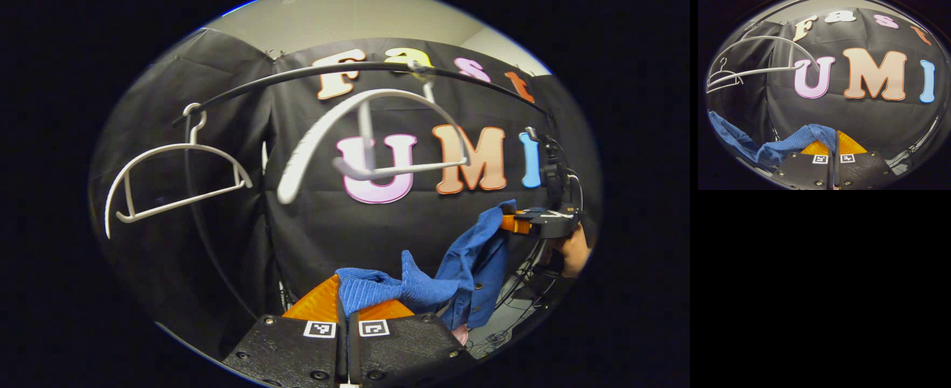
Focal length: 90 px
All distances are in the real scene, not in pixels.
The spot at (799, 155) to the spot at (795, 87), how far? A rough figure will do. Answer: Approx. 55 centimetres
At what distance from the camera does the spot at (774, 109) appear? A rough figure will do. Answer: Approx. 65 centimetres
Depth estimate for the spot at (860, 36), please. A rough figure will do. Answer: Approx. 34 centimetres
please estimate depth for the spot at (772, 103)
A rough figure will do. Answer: Approx. 65 centimetres
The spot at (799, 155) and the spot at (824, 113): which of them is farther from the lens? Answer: The spot at (824, 113)
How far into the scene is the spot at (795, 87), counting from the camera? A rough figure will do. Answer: Approx. 56 centimetres
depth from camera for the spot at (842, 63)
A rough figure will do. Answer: Approx. 43 centimetres
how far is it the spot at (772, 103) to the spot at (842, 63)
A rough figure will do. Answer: Approx. 67 centimetres
